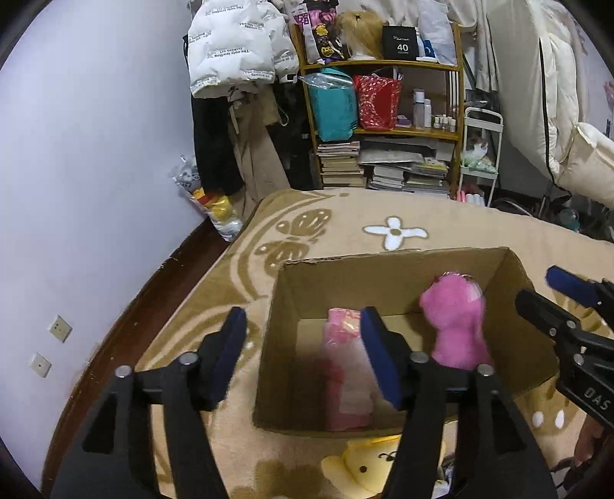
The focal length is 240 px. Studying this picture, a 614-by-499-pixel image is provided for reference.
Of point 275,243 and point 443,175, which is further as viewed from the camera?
point 443,175

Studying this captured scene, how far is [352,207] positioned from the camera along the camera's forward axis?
0.476m

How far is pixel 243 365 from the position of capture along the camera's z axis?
0.851 ft

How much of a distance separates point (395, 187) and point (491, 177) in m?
0.493

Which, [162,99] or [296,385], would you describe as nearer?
[296,385]

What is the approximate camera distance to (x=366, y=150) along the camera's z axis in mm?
1028

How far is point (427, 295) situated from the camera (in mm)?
209

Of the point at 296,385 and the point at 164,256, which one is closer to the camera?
the point at 296,385

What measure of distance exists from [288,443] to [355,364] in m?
0.114

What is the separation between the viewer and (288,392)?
0.207 meters

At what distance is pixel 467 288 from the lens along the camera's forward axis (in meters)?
0.178

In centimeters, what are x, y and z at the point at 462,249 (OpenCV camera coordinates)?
(15.0, -0.1, 18.8)

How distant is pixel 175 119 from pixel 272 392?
3.920ft

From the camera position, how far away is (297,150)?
1108 millimetres

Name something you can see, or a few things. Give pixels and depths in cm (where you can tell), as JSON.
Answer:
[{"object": "open cardboard box", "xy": [384, 272], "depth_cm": 21.3}, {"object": "wooden shelf", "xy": [409, 132], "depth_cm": 87.7}, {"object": "yellow plush toy", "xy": [365, 465]}, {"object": "pink plush bear", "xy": [457, 323], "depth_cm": 17.7}]

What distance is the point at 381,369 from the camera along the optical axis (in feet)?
0.261

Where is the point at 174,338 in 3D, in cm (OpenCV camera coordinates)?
(-20.1, 13.6, 31.1)

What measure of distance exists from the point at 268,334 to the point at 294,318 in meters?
0.091
